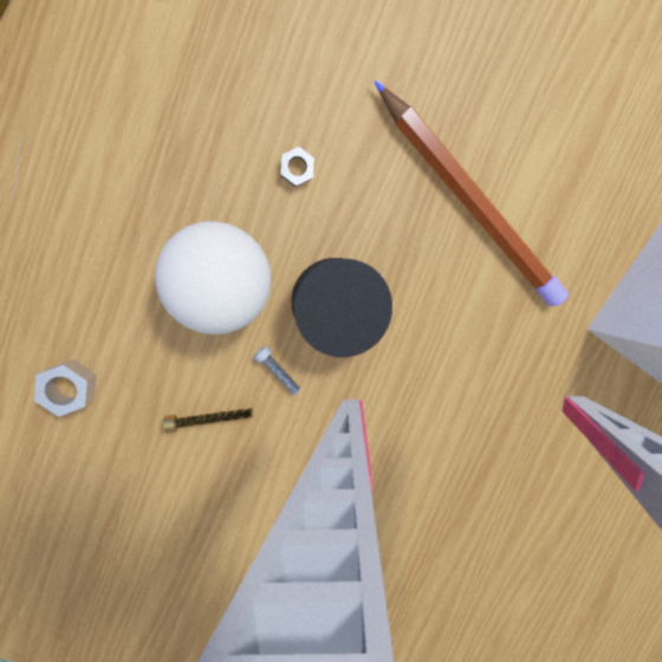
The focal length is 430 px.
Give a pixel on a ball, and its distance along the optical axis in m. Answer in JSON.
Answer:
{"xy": [213, 278], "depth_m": 0.144}

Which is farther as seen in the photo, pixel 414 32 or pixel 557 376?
pixel 557 376

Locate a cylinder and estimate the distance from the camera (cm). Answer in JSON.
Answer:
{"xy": [342, 306], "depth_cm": 16.9}

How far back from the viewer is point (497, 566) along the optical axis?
23.3cm

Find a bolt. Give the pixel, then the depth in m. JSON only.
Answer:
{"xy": [276, 369], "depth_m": 0.190}

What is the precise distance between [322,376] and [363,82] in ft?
0.42

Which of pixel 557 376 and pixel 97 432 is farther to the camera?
pixel 557 376

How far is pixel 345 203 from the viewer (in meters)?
0.19

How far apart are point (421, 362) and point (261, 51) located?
15.0 centimetres

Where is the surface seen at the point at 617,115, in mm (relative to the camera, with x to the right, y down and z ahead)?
(132, -99, 197)

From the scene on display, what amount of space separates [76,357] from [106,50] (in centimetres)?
12.3

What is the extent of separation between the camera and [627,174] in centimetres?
20.3

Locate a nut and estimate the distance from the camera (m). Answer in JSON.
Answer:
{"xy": [299, 156], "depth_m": 0.176}

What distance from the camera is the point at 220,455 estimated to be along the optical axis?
200 mm

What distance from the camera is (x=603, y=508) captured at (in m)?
0.24

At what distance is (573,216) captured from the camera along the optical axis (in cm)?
20.3

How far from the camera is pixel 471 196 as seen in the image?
185mm

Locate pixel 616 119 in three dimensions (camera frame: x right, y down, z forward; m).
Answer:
(0.132, -0.097, 0.197)

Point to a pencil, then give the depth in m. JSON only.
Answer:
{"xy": [472, 198], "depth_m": 0.185}

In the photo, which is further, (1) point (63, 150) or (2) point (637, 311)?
(2) point (637, 311)

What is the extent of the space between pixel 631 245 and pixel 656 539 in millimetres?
170

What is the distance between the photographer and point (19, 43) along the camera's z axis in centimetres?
16.1
